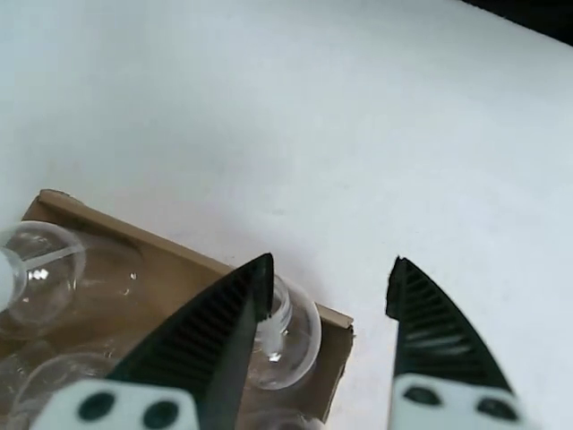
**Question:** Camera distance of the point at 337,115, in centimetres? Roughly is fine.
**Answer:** The depth is 27 cm.

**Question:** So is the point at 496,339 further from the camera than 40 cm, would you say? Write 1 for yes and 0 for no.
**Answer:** 0

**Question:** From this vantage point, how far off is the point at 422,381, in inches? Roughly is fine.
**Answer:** The point at 422,381 sits about 3 in away.

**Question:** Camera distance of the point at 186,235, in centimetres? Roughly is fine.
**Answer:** The camera is 25 cm from the point at 186,235.

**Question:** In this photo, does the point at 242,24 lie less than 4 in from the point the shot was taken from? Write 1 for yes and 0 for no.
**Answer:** 0

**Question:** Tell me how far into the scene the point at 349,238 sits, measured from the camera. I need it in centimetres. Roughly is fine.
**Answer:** Its depth is about 26 cm.

